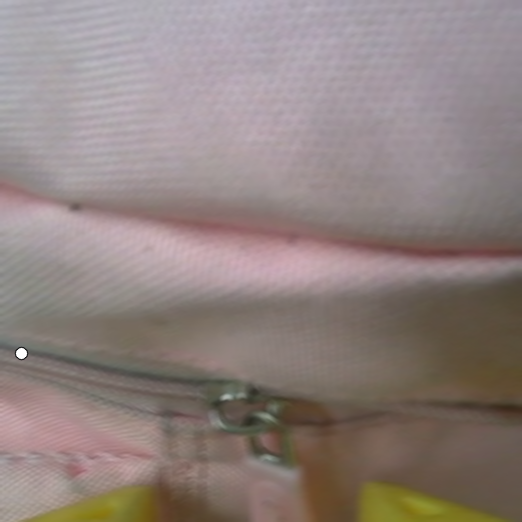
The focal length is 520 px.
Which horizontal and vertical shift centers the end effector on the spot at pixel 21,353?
left by 1.6 inches, then up by 1.1 inches

